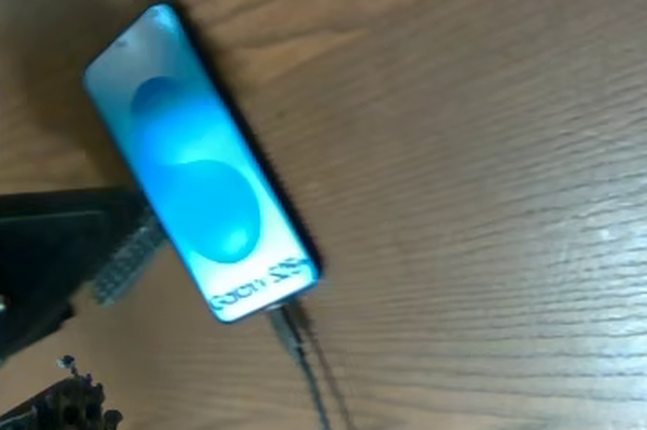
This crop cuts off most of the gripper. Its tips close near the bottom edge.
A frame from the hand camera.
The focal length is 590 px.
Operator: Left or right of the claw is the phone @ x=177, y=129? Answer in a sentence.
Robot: To grasp the phone @ x=177, y=129, the jaws have to slide left.
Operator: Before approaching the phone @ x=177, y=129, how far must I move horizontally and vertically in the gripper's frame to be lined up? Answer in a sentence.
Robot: To line the gripper up with the phone @ x=177, y=129 in its own frame, it should move 0.100 m left and 0.022 m down.
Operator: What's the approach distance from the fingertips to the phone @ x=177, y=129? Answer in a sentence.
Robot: The along-axis distance from the fingertips to the phone @ x=177, y=129 works out to 0.215 m.
